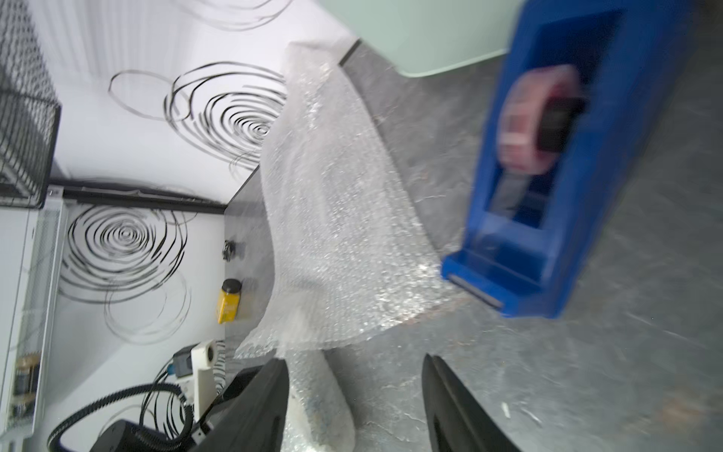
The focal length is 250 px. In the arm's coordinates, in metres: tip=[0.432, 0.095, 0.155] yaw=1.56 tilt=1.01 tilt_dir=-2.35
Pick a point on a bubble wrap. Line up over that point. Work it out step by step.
Bubble wrap: pixel (357, 278)
Going straight down, the gripper lands at: (504, 322)
Offset right in the picture ≈ -0.163 m
Offset up in the picture ≈ 0.026 m
Picture right, in the arm's axes = (cos(yaw), sin(yaw)) = (cos(1.56), sin(1.56)) = (0.011, 1.000)
Picture up, in the arm's axes = (-sin(yaw), cos(yaw)) = (-1.000, 0.011)
Move = offset right × picture right + offset up × picture up = -0.163 × (0.011, 1.000) + 0.026 × (-1.000, 0.011) = (-0.028, -0.163) m
New position = tip + move = (0.432, 0.095) + (-0.028, -0.163) = (0.404, -0.068) m
Distance to move = √((-0.028)² + (-0.163)²) = 0.165 m
Already lined up (within 0.02 m)? 0.165 ≥ 0.02, so no
